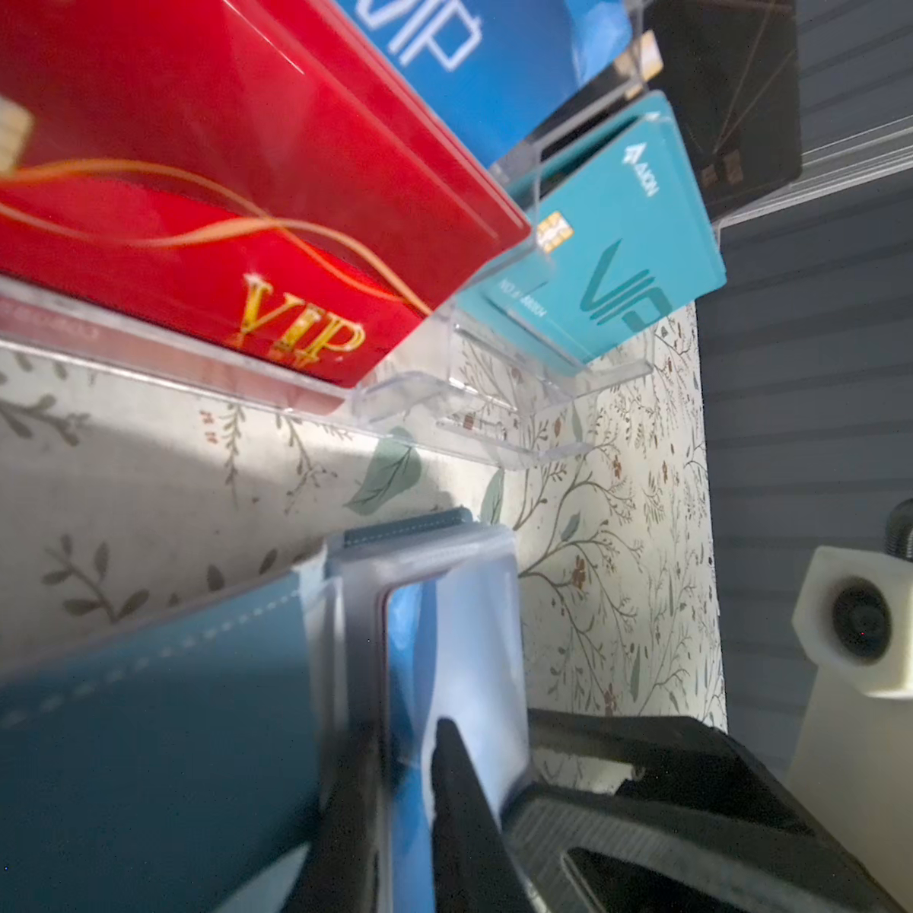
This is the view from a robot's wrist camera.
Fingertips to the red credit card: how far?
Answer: approximately 0.09 metres
